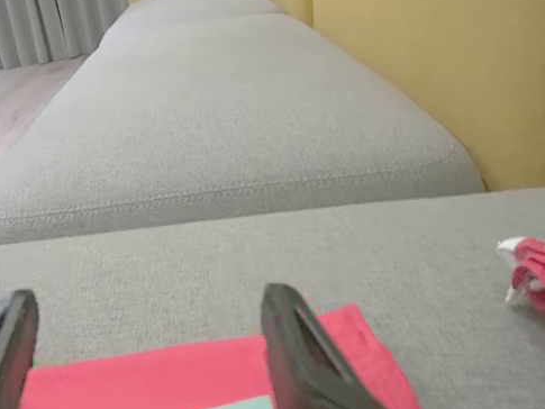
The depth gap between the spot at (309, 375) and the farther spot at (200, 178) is 481 millimetres.
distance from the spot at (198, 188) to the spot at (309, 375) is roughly 483 millimetres
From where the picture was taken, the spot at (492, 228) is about 371 millimetres away.
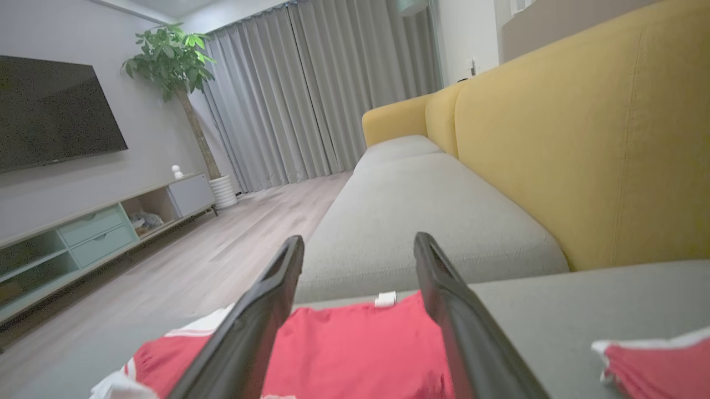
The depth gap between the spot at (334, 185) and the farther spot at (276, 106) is 492 millimetres.
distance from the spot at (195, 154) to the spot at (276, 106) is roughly 1160 millimetres
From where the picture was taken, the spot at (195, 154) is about 3189 millimetres away.
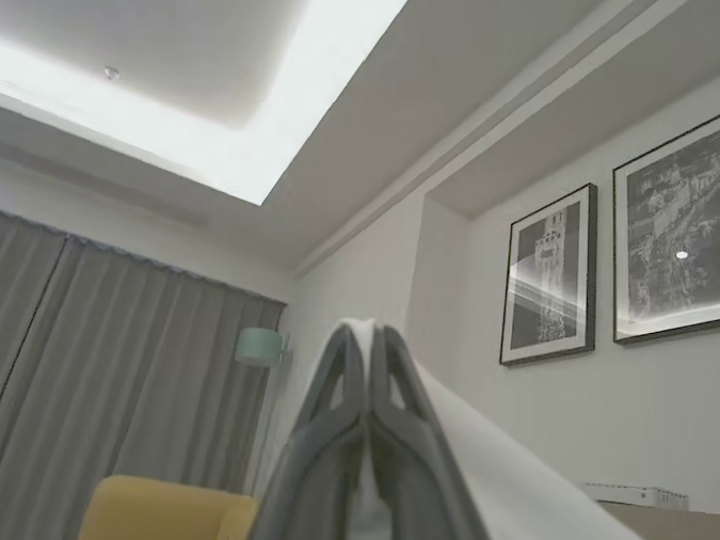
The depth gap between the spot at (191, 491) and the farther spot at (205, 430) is 893 millimetres.
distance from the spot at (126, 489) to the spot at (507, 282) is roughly 2072 millimetres
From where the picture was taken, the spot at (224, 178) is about 3204 millimetres away.
